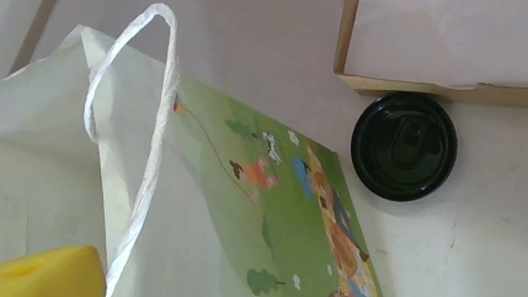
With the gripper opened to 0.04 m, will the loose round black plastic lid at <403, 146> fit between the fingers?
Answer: no
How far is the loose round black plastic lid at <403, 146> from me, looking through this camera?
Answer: 40.9 cm
